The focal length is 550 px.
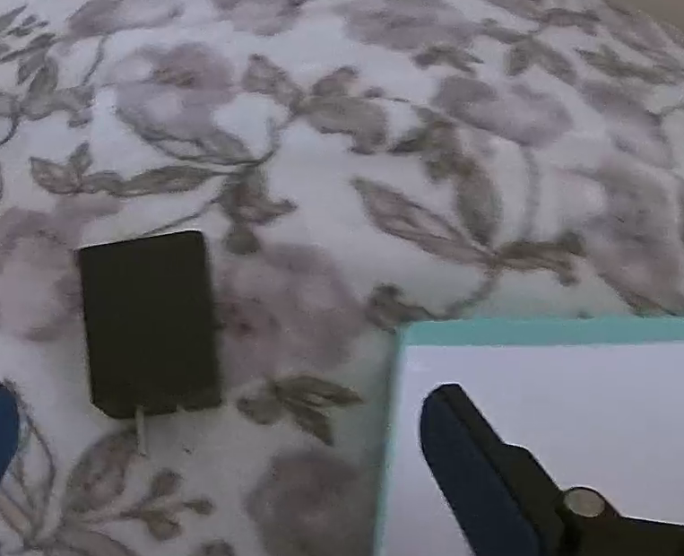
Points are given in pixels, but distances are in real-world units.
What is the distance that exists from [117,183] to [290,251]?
0.08 m

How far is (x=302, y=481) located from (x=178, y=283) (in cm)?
7.1

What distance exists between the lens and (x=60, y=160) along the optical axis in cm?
20.8

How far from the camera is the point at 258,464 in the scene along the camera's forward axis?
16.0cm

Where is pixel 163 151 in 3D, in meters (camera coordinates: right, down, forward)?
(-0.072, -0.052, 0.214)

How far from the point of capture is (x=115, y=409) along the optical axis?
14.7 cm

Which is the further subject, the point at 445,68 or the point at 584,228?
the point at 445,68

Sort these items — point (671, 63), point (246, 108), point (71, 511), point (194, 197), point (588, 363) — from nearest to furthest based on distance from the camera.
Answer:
point (71, 511) → point (588, 363) → point (194, 197) → point (246, 108) → point (671, 63)

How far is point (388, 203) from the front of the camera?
20.9 cm

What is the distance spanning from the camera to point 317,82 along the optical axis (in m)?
0.24

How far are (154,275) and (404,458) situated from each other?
0.310ft

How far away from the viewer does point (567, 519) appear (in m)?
0.08

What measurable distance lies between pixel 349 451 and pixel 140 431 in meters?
0.07

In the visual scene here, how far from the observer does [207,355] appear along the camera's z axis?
0.15 metres

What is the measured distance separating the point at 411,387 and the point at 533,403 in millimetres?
43

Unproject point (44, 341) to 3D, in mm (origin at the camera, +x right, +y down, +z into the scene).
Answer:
(-101, 24, 170)

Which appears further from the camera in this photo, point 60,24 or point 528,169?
point 60,24

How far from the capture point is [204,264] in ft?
0.53

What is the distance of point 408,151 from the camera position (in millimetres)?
219

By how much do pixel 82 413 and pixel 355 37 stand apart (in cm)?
21.5

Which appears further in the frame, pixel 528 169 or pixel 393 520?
pixel 528 169

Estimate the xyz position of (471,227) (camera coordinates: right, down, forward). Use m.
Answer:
(0.050, -0.018, 0.207)

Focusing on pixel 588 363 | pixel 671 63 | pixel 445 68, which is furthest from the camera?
pixel 671 63
